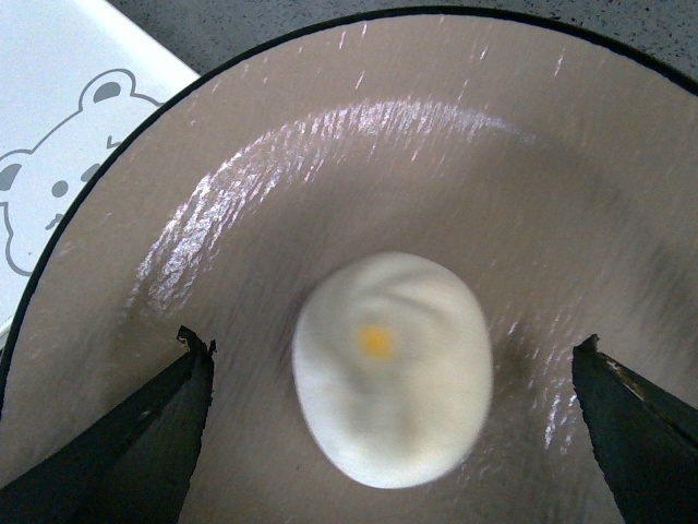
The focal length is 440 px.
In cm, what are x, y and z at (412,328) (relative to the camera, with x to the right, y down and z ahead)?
(1.6, 1.5, 11.2)

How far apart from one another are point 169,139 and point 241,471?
112 mm

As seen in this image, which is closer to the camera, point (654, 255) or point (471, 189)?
point (654, 255)

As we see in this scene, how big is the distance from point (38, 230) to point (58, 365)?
121 millimetres

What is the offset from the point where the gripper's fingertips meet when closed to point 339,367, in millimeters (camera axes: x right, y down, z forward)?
(-11, 4, 11)

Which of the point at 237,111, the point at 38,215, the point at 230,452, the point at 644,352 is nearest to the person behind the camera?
the point at 644,352

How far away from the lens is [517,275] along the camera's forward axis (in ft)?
0.421

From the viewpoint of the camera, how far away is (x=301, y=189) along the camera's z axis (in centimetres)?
15.9

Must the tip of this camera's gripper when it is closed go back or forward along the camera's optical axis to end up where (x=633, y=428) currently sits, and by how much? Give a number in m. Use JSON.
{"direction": "back", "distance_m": 0.022}

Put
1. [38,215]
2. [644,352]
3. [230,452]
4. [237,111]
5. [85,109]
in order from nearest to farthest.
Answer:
[644,352] → [230,452] → [237,111] → [38,215] → [85,109]

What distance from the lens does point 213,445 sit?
0.134m

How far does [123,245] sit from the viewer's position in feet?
0.487

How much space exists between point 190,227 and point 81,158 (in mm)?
125

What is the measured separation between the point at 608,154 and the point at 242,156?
0.117m

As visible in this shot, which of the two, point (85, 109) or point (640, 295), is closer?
point (640, 295)

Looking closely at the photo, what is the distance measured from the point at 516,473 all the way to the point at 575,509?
0.047ft

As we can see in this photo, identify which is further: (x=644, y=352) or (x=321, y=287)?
(x=321, y=287)

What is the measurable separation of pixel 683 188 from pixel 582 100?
1.41 inches

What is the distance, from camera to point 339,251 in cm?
15.0

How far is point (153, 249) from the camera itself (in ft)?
0.497

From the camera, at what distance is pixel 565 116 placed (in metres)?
0.126

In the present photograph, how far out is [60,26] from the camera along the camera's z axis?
11.37 inches

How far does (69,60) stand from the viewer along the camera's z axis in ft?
0.892

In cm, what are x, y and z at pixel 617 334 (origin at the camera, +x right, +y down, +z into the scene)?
(7.0, 1.7, 11.3)

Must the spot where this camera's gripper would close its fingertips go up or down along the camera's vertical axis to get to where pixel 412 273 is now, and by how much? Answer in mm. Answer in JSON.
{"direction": "up", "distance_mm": 20}

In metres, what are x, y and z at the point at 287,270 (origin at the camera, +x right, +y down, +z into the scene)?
(-0.021, 0.001, 0.153)

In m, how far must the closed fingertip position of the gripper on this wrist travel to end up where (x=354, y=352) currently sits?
0.013
